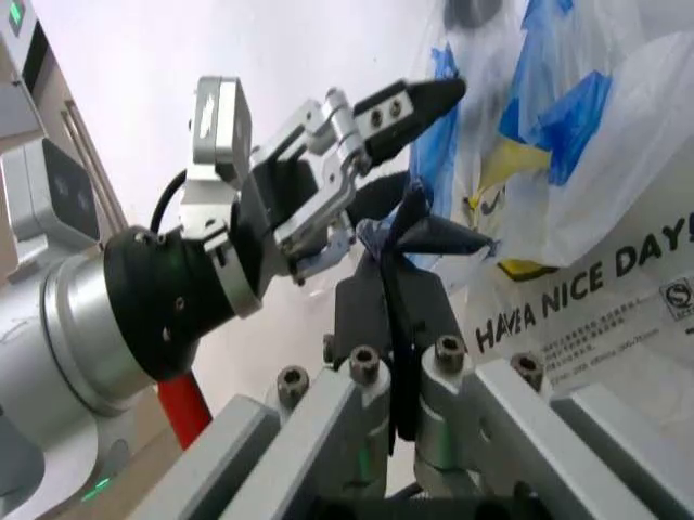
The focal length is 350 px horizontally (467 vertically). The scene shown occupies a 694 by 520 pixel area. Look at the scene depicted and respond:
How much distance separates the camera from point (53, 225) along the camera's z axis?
190 millimetres

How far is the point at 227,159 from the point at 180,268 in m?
0.053

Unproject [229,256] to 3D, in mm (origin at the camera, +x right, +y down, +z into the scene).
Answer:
(-58, -2, 181)

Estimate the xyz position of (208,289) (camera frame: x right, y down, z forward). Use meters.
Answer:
(-0.070, 0.011, 0.186)

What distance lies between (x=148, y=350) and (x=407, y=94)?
0.521ft

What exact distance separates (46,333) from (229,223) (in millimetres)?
93

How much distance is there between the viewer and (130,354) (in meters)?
0.175

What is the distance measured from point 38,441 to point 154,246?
88mm

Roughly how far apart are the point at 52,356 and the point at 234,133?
0.402ft

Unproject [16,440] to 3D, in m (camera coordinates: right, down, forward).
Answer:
(-0.159, 0.065, 0.171)

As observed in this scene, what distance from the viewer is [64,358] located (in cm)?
16.7

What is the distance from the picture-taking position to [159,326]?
7.02 inches

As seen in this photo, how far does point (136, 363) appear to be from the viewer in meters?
0.178

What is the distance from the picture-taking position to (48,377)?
165 millimetres

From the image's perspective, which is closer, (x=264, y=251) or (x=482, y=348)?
(x=264, y=251)

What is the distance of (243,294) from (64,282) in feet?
0.283

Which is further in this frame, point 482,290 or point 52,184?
point 482,290

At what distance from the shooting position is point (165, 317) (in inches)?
7.04

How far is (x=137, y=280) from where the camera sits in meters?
0.173

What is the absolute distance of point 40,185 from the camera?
19.0 centimetres

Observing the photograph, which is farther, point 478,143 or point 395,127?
point 478,143
